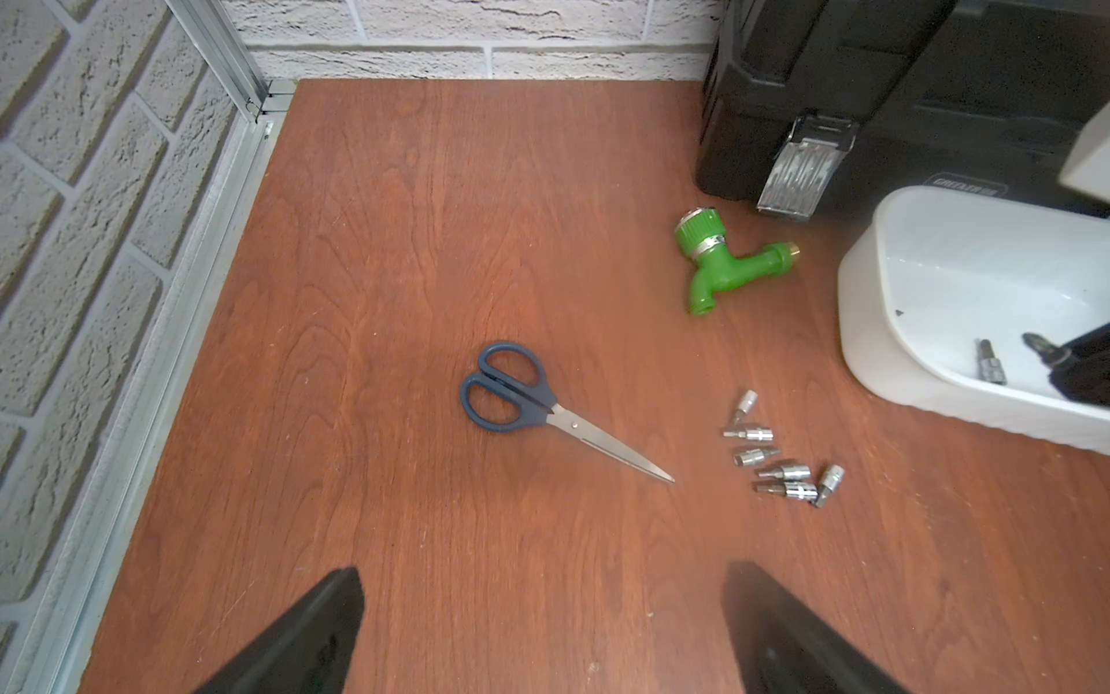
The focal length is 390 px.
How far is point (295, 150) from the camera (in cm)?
41.0
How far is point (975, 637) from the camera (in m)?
0.247
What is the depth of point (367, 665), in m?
0.236
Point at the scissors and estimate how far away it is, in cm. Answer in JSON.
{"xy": [533, 398], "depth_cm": 29.5}
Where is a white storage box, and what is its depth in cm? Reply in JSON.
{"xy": [961, 268], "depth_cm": 34.9}
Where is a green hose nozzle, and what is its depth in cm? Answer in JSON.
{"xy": [722, 273], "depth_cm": 32.5}
